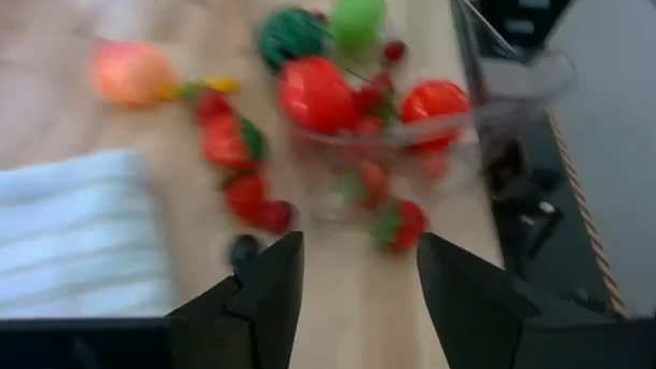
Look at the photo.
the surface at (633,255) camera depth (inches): 47.9
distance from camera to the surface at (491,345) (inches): 2.6
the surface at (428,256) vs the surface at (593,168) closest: surface at (428,256)
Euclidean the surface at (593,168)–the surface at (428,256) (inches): 66.8
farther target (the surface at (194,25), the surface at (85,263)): surface at (194,25)
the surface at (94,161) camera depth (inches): 9.1
